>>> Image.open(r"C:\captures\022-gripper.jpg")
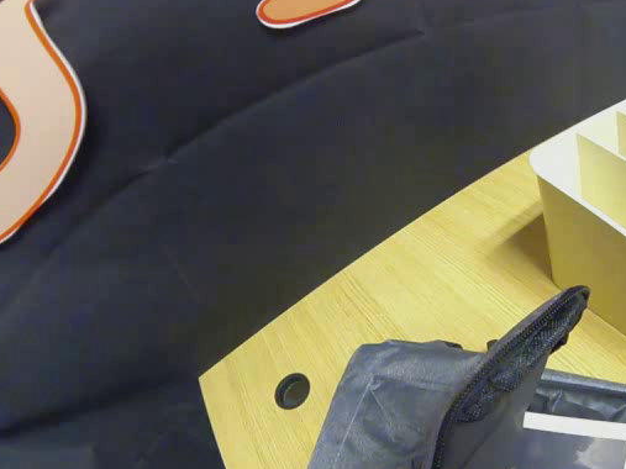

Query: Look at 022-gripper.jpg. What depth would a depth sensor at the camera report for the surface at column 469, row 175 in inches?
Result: The surface at column 469, row 175 sits about 24.9 inches away.
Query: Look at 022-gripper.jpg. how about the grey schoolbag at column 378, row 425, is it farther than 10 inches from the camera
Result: yes
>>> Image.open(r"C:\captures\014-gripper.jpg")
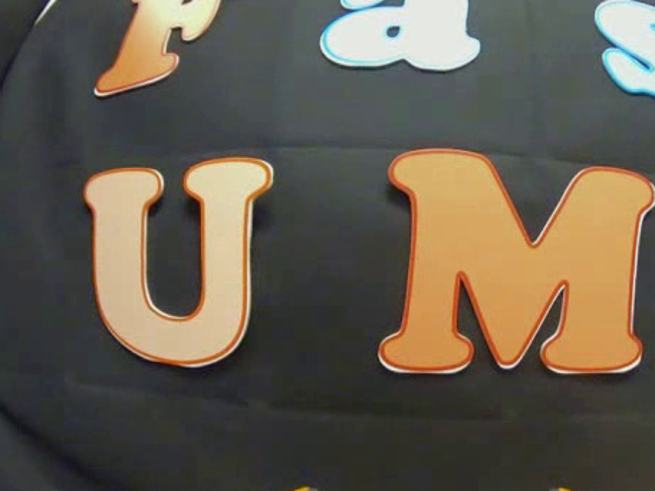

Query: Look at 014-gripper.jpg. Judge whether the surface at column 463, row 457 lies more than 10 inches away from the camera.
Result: yes
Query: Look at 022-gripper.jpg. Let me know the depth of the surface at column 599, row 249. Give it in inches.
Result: The depth is 11.8 inches.
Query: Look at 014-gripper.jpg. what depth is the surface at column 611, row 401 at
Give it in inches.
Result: The camera is 20.3 inches from the surface at column 611, row 401.
